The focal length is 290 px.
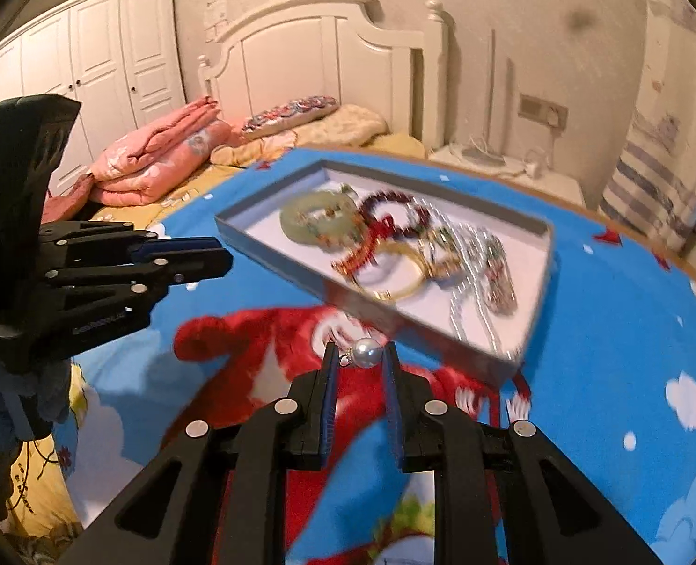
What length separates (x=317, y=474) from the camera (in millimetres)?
127

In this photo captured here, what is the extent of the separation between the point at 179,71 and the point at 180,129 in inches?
52.99

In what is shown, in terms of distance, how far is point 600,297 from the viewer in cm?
18.9

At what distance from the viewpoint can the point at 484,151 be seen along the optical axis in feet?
2.65

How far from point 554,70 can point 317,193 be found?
0.94 meters

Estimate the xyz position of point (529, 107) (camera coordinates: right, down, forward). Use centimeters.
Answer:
(60.2, -59.3, 69.5)

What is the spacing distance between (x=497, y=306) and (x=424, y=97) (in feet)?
3.15

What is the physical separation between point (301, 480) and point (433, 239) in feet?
0.72

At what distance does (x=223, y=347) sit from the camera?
0.631ft

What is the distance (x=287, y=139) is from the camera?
0.84 metres

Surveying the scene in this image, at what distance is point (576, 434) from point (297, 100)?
4.022 ft

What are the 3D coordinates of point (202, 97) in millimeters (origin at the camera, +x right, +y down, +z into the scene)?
(-666, -832, 990)

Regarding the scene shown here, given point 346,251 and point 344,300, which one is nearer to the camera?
point 344,300

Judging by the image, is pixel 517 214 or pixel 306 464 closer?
pixel 306 464

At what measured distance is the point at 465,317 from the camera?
193 mm

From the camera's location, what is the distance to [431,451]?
63 millimetres

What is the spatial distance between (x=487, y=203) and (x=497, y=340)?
148mm

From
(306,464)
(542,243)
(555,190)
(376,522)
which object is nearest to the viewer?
(306,464)

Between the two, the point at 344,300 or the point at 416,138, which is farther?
the point at 416,138

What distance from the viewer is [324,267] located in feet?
0.80

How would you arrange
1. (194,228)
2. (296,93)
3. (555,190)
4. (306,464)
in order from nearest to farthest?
(306,464)
(194,228)
(555,190)
(296,93)

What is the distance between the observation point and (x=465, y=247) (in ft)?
0.75

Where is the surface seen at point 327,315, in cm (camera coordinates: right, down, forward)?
(-1.5, 2.4, 20.7)
